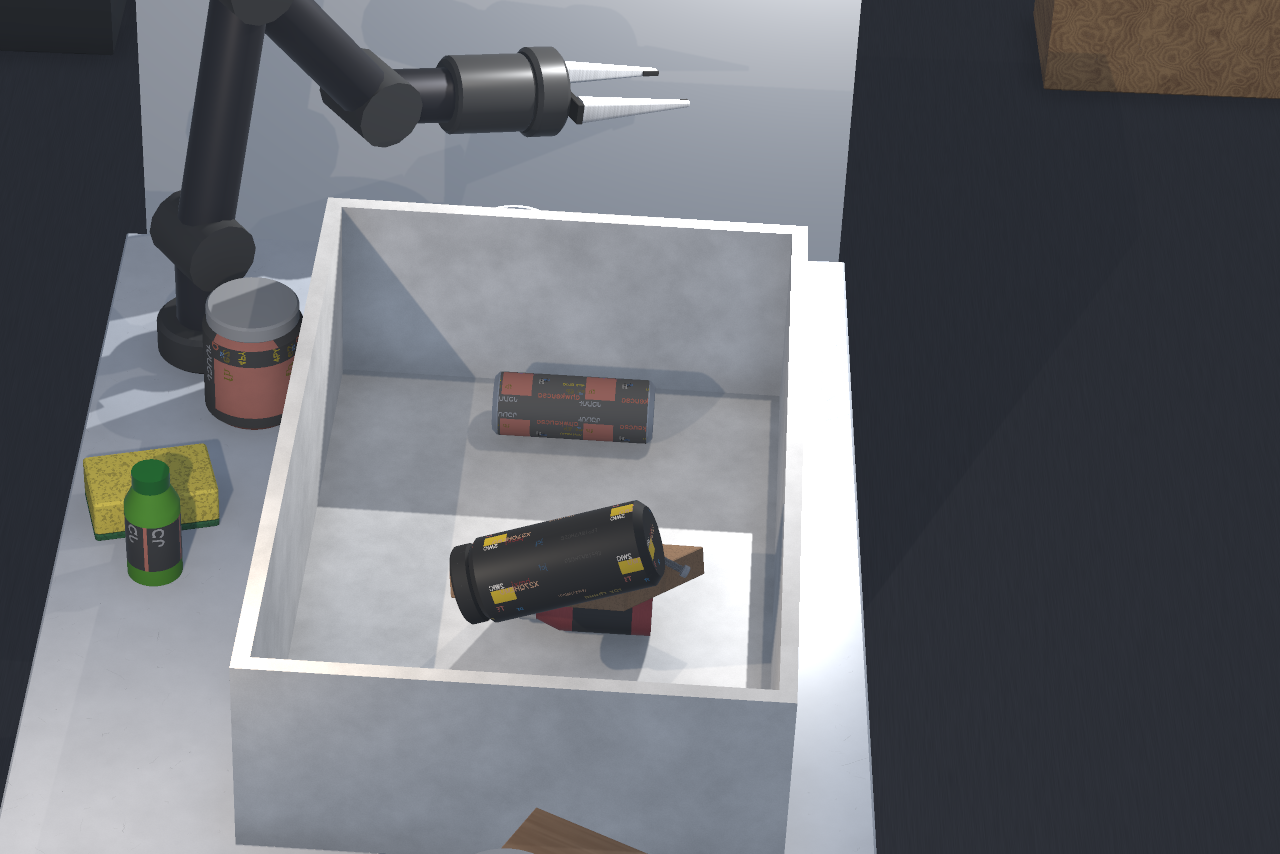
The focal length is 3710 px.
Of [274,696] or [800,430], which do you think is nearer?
[274,696]

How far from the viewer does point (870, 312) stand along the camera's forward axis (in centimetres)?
448.3

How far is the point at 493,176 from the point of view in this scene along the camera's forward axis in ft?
11.552

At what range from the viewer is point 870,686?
12.905ft

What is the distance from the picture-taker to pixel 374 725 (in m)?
2.631

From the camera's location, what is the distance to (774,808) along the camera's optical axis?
2660mm

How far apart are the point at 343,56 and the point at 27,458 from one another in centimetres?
119.4

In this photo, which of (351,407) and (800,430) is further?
(351,407)

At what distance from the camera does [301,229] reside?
11.682 feet

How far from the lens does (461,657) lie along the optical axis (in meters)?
2.880

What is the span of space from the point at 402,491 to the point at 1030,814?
1010 mm

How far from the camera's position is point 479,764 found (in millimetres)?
2649

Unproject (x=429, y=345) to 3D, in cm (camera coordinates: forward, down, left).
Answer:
(315.5, -6.9, 17.9)

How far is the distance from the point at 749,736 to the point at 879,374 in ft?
5.894

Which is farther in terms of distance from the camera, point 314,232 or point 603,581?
point 314,232

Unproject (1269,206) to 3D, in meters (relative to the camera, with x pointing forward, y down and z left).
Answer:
(4.705, -0.280, -0.799)

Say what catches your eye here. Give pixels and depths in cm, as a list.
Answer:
- can (573, 407): 307.3 cm
- sponge (117, 482): 298.2 cm

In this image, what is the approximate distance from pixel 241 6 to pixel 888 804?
4.036ft
